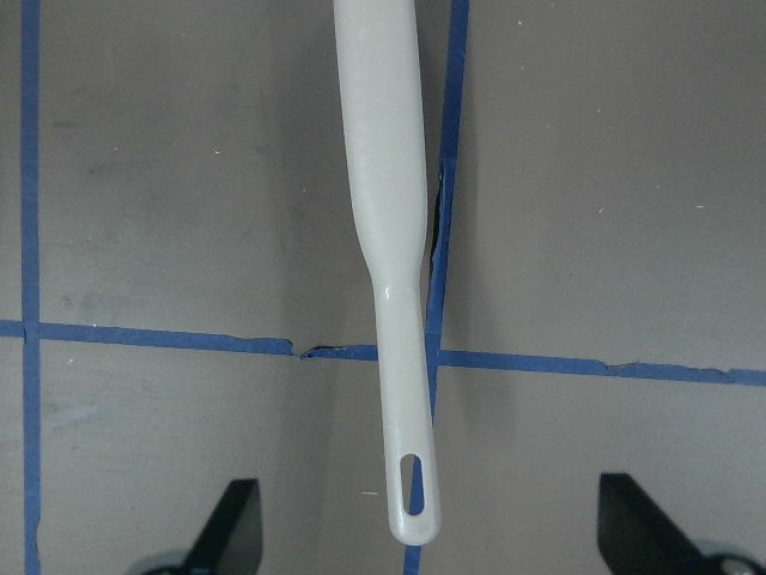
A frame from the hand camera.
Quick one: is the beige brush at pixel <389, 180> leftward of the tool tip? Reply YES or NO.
YES.
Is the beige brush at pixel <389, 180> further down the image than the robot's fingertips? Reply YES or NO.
NO.
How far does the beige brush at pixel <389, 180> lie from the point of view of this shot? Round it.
Roughly 0.27m.
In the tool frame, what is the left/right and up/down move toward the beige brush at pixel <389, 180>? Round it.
0.01m left, 0.10m up.
